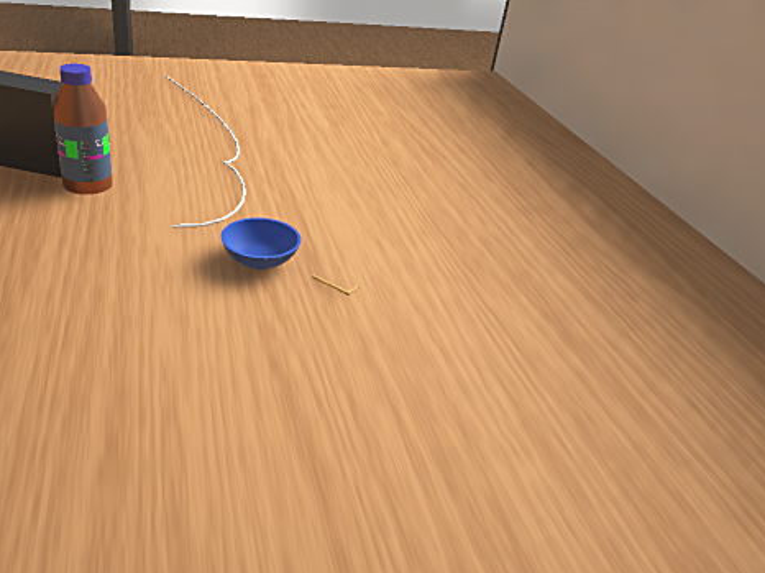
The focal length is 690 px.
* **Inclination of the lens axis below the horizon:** 33°
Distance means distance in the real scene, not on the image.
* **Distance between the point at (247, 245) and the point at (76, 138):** 8.5 in
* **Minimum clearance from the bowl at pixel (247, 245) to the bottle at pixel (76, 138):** 6.9 in
